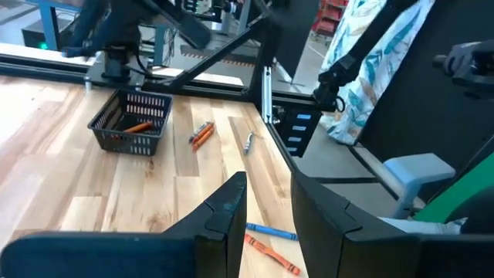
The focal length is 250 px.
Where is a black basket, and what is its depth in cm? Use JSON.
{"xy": [132, 124], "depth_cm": 50.6}
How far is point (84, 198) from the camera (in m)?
0.340
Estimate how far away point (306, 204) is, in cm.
8.3
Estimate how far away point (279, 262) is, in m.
0.332
